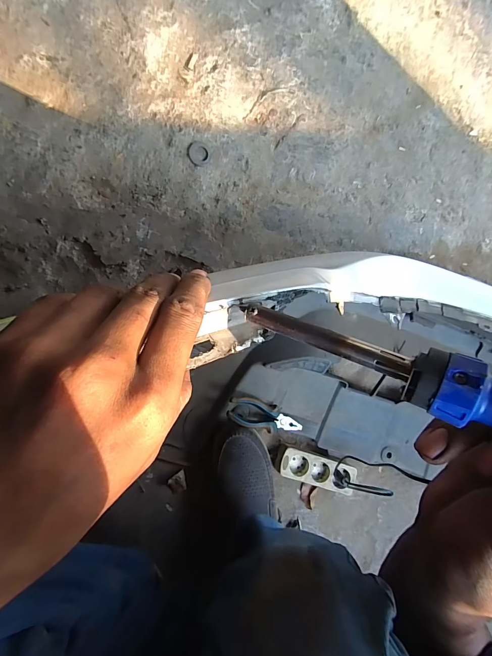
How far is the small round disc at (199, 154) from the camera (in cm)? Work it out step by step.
Edge pixels: (197, 141), (197, 167)
Actual size: about 5.0 cm
Apparent size = 167 - 141 = 26 px
Focal length: about 320 px
Distance from the camera = focal length * actual size / apparent size = 320 * 5.0 / 26 = 61.5 cm
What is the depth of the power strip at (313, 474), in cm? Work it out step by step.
Edge pixels: (280, 459), (355, 481)
Actual size: about 15.2 cm
Apparent size = sqrt((355 - 280)^2 + (481 - 459)^2) = 78 px
Distance from the camera = focal length * actual size / apparent size = 320 * 15.2 / 78 = 62.4 cm
